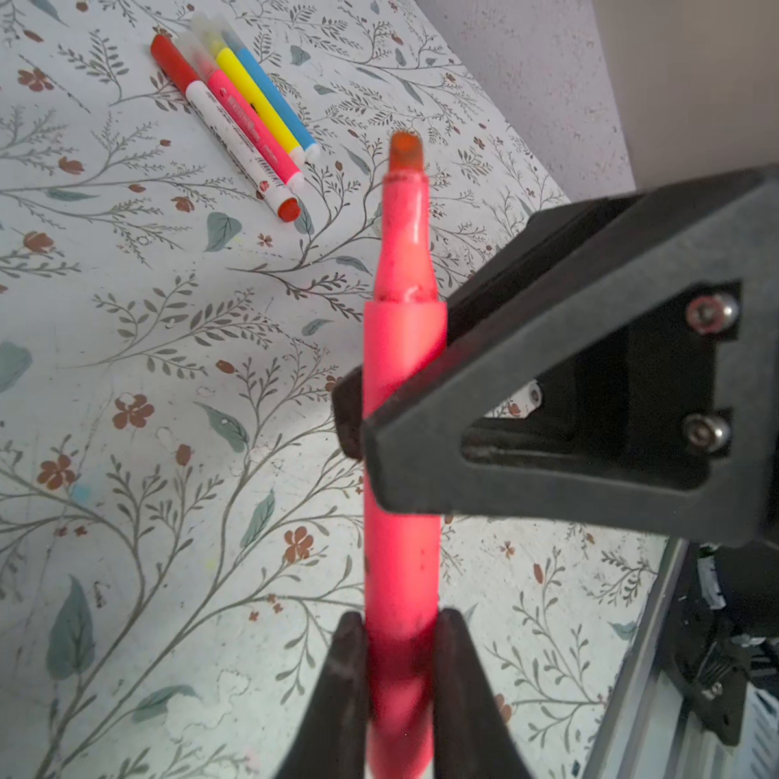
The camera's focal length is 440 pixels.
- To get the red plastic cap at x=166, y=54 sharp after focusing on the orange-stained chisel nib at x=404, y=151, would the focus have to move farther out?
- Yes
- If the camera swivels sideways, in which direction, right or left, is the red plastic cap at x=166, y=54 lost before it is ever centred?
- Right
- To slide the orange-stained chisel nib at x=404, y=151 horizontally in the image until it touches the red plastic cap at x=166, y=54, which way does the orange-stained chisel nib at x=404, y=151 move, left or right?
- Left
